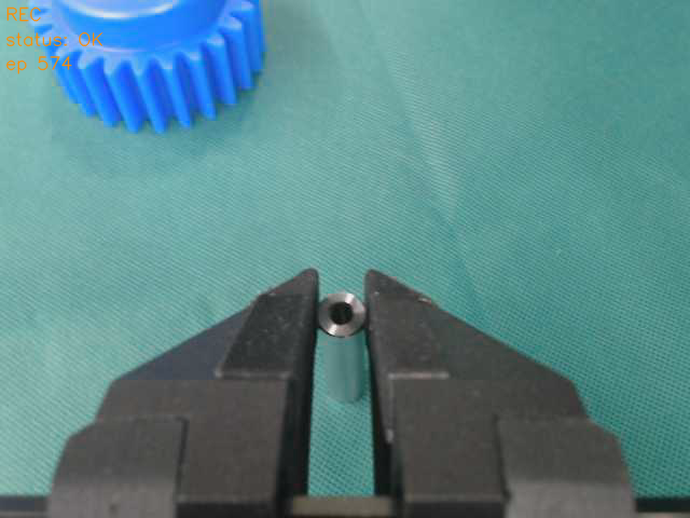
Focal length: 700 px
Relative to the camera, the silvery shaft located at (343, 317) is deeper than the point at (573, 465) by 2.6in.
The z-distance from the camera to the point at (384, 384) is 4.1in.
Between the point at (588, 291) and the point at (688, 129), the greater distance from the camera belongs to the point at (688, 129).
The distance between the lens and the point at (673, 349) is 8.1in.
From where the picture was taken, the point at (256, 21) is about 9.7in away.
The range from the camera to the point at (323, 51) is 10.6in.
